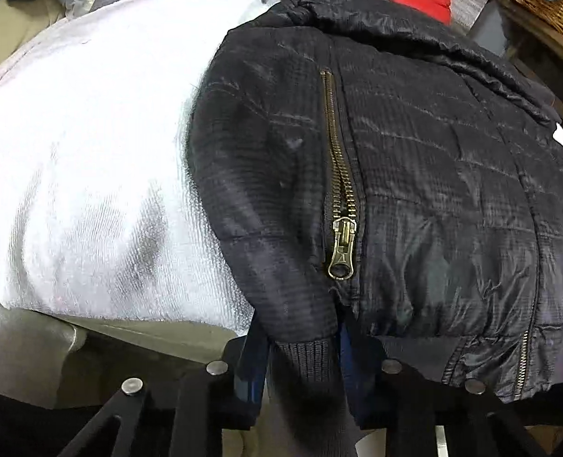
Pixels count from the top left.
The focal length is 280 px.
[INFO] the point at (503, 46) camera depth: 0.744 meters.
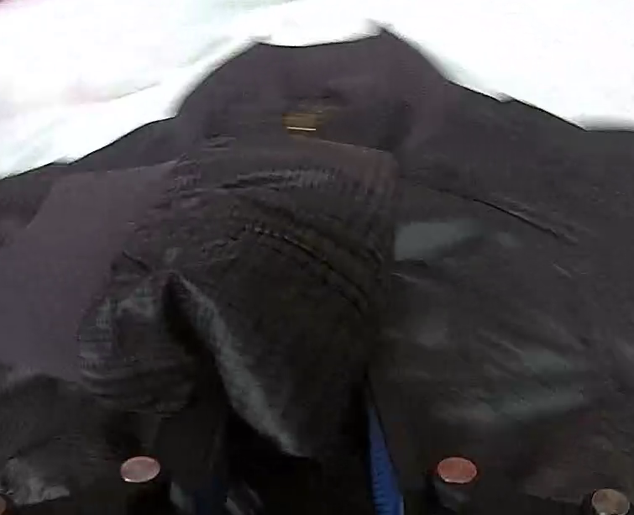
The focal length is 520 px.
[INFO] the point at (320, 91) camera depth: 0.266 meters.
